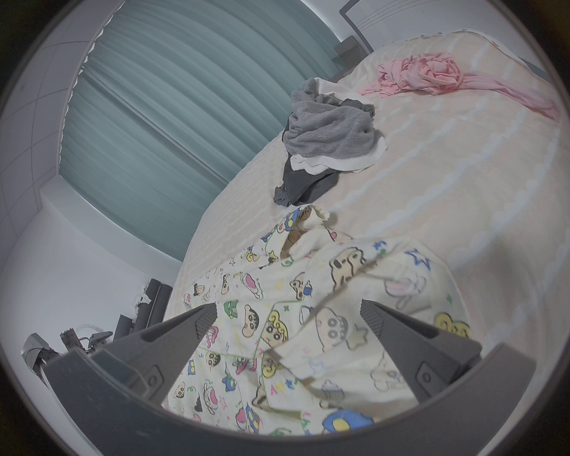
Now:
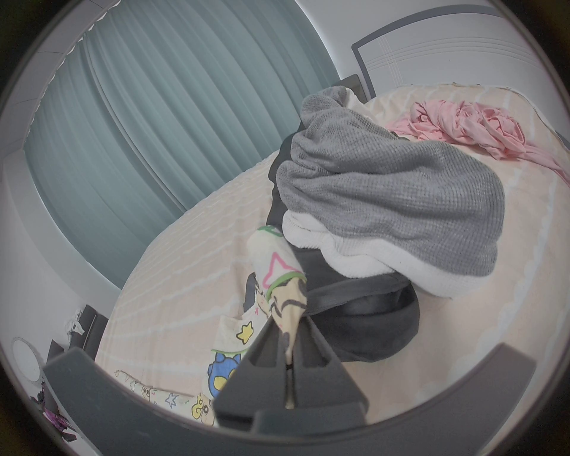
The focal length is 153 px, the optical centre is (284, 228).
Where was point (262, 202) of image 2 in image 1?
[283, 158]
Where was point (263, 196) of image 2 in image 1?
[283, 154]
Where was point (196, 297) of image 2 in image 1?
[250, 213]
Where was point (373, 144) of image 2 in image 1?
[311, 118]
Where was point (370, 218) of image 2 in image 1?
[313, 147]
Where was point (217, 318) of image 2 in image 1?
[262, 213]
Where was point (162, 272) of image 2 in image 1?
[223, 218]
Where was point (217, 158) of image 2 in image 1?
[245, 134]
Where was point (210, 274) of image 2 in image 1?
[257, 201]
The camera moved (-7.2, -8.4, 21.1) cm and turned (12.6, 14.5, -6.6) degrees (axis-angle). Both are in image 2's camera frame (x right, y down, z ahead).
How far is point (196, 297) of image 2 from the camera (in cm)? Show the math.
In image 1: (250, 213)
Lens distortion: too large to triangulate
Depth ≈ 23.5 cm
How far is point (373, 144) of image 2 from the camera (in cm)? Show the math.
In image 1: (311, 118)
Lens distortion: too large to triangulate
Depth ≈ 10.6 cm
